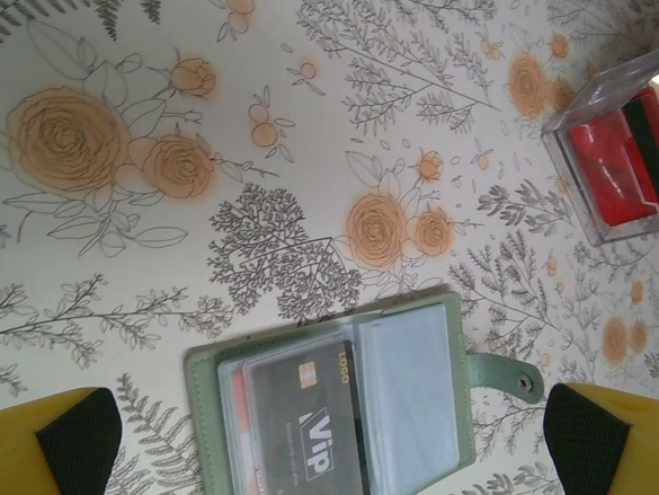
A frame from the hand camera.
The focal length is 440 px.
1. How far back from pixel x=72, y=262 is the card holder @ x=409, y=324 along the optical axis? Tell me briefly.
Roughly 75 millimetres farther from the camera.
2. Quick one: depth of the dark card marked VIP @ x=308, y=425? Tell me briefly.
Somewhere near 198 millimetres.
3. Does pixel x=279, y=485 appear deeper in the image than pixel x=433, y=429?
no
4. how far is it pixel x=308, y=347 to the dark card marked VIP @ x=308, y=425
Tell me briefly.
Straight line: 35 millimetres.
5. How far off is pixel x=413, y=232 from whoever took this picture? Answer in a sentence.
Its depth is about 251 millimetres.
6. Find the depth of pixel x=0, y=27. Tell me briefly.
About 152 millimetres.
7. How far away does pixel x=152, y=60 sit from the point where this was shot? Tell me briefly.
Looks like 178 millimetres.
